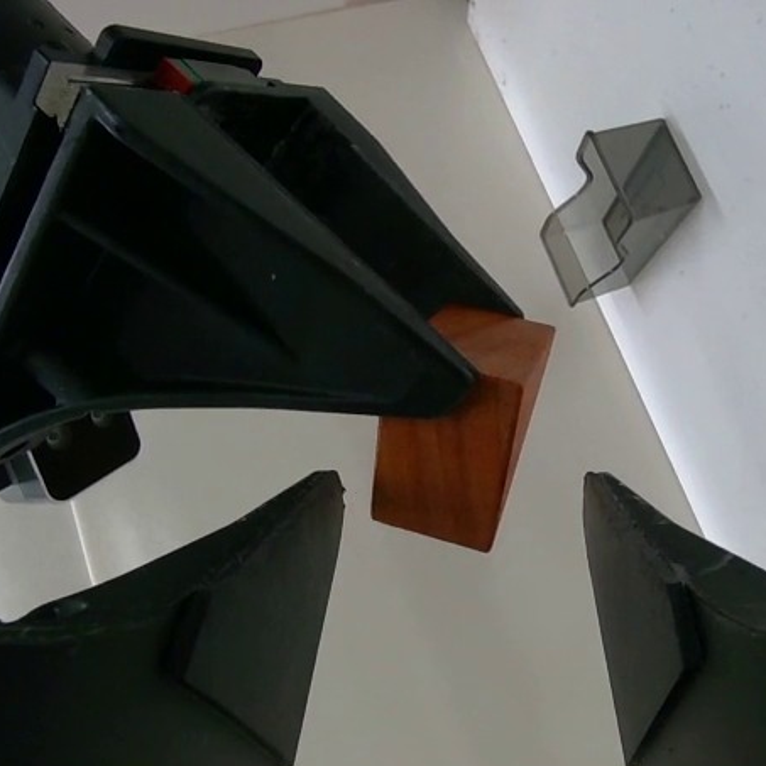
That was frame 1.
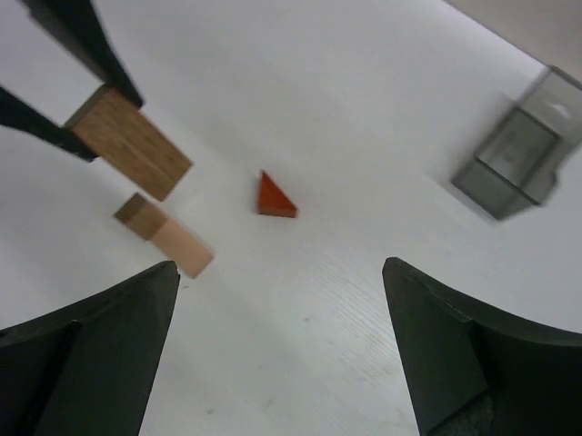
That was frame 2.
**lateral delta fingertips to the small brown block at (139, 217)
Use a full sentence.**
Compared with the fingertips, the small brown block at (139, 217) sits off to the side by 5.2 in left.

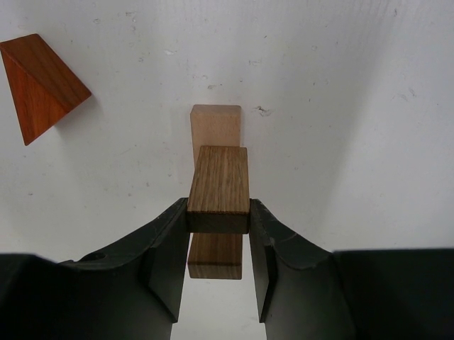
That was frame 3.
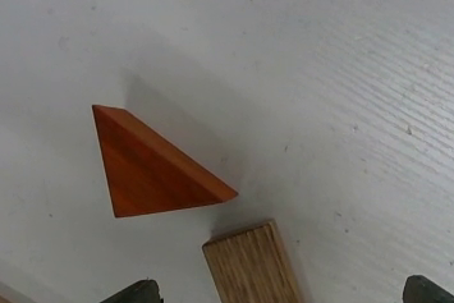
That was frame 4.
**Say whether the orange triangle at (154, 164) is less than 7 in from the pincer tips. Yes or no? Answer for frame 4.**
yes

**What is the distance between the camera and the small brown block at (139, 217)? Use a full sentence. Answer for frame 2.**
The small brown block at (139, 217) lies at roughly 12.6 in from the camera.

